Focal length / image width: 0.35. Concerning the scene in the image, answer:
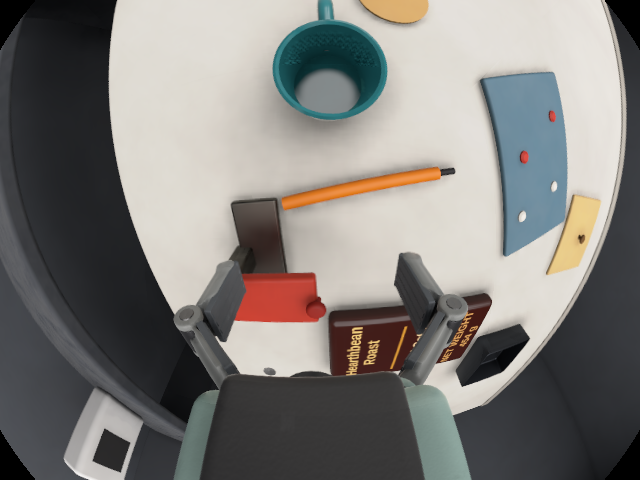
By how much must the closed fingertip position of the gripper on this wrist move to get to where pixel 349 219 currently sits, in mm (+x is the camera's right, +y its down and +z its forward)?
(32, -42, 98)

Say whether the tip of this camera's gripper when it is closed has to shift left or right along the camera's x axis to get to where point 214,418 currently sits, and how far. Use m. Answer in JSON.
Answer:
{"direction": "left", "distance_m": 0.016}

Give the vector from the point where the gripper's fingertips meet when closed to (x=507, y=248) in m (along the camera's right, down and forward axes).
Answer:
(0.264, -0.008, 0.103)

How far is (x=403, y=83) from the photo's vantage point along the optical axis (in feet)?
0.543

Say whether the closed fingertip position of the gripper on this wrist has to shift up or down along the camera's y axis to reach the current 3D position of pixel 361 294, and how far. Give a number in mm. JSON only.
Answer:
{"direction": "down", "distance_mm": 50}

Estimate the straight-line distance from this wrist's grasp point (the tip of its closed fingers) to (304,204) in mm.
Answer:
96

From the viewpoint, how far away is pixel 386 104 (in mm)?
177

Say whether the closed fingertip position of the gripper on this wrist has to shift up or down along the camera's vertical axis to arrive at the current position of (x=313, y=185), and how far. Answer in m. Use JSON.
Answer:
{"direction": "up", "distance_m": 0.074}

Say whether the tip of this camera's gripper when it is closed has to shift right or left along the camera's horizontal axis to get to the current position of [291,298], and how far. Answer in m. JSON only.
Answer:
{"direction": "left", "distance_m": 0.022}

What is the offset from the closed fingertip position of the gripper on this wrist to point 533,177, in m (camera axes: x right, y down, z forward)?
(0.277, -0.101, 0.053)

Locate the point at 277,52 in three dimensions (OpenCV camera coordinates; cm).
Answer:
(-2.6, -11.6, 10.3)

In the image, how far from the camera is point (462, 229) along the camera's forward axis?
0.775 feet

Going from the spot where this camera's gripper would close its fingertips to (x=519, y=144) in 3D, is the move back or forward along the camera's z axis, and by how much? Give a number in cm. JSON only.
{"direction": "forward", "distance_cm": 3.7}

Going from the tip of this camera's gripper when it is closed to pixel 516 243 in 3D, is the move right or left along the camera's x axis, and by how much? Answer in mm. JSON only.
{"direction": "right", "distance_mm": 281}

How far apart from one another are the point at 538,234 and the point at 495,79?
234 mm

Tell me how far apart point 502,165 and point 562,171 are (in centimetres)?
14.6

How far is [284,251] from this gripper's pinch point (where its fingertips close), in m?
0.119

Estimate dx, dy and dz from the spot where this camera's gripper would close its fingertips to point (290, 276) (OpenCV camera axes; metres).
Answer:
(-0.022, 0.008, 0.034)

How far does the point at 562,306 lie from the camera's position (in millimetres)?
337

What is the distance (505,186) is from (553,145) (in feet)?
0.386
